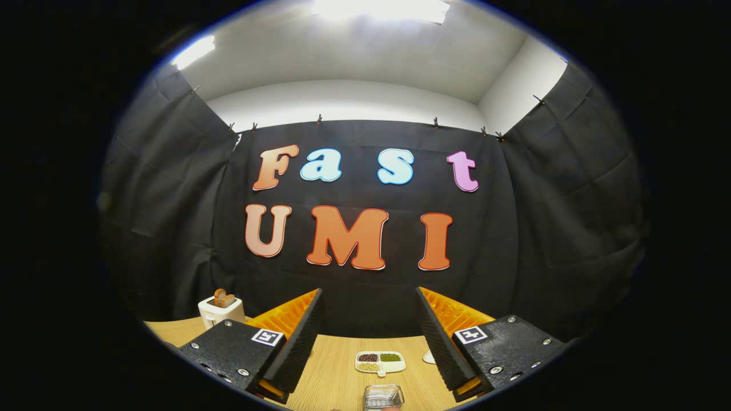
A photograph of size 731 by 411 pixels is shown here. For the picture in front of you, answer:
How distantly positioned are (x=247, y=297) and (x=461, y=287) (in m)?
1.079

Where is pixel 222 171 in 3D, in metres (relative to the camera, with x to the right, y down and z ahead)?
(-0.962, -0.309, 0.905)

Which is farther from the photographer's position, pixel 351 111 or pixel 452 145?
pixel 351 111

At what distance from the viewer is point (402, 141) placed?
3.082 feet

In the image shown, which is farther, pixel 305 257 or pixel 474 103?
pixel 474 103

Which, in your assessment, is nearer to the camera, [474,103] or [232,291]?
[232,291]

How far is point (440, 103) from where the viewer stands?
126.0cm

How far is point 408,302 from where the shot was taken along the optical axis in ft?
2.364

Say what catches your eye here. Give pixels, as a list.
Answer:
- wooden table (331,371)
- white divided dish (380,362)
- white toaster (221,310)
- wire cutlery holder (383,396)

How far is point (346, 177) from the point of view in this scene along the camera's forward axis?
879 millimetres

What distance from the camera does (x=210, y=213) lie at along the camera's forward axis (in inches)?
31.90

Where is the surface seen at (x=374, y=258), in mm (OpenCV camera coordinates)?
(18, 219, 770)

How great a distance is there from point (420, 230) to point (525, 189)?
0.659m

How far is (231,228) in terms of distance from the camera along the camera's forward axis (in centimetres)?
83.0

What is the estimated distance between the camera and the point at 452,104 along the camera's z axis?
4.167ft

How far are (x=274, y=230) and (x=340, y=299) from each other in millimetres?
478

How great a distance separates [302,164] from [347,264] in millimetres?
620

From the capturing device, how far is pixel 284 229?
81.9cm
